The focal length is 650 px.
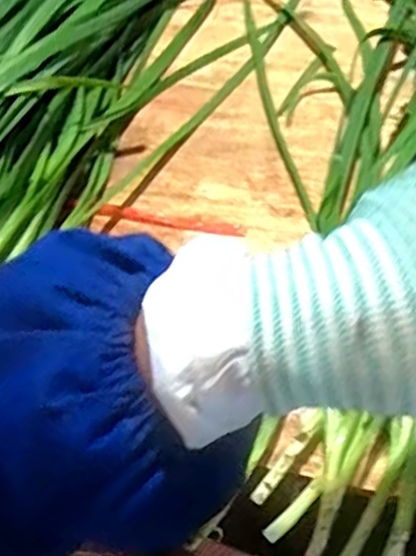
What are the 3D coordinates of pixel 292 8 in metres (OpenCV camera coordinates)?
(0.065, -0.206, 0.521)

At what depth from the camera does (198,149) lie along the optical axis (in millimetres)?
448

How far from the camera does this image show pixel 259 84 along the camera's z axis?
1.566 ft

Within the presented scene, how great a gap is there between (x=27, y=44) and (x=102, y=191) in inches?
4.17

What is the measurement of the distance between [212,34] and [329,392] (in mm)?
402

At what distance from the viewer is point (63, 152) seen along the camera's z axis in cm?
42.4

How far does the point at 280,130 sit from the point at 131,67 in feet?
0.43

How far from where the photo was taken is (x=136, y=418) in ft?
0.62

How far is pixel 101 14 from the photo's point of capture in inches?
18.62

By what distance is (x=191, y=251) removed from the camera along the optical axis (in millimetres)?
209

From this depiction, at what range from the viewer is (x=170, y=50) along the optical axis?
1.644 ft

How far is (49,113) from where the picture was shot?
0.43 meters

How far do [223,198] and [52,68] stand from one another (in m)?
0.14

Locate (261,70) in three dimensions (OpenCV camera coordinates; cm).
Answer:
(3.9, -14.8, 48.5)

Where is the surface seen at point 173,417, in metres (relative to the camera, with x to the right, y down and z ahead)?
(-0.010, 0.041, 0.187)

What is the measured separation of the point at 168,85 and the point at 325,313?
0.35 m

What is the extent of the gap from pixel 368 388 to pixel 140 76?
37.4cm

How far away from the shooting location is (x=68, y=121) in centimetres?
43.3
